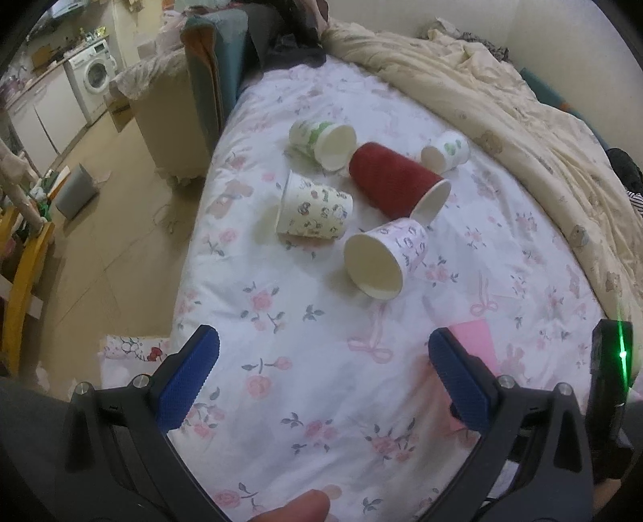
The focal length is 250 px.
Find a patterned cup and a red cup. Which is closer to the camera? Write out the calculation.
Patterned cup: pixel (314, 210), depth ≈ 23.7 cm
Red cup: pixel (398, 183), depth ≈ 26.2 cm
Compare the depths: 23.7 < 26.2
Answer: patterned cup
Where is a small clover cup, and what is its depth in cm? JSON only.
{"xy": [446, 152], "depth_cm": 33.9}
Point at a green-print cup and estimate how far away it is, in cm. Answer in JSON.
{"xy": [321, 137], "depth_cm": 29.7}
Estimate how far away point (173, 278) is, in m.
0.726
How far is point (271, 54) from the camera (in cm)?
59.8
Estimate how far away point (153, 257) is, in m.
0.754
